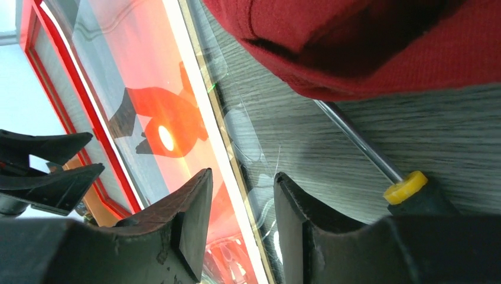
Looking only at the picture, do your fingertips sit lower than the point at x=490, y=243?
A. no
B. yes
A
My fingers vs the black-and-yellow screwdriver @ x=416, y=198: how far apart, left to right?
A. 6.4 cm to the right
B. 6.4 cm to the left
A
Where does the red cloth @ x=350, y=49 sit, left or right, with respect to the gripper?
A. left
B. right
B
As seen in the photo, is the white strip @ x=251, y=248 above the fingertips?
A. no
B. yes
A
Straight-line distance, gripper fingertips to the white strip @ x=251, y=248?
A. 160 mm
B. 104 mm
B
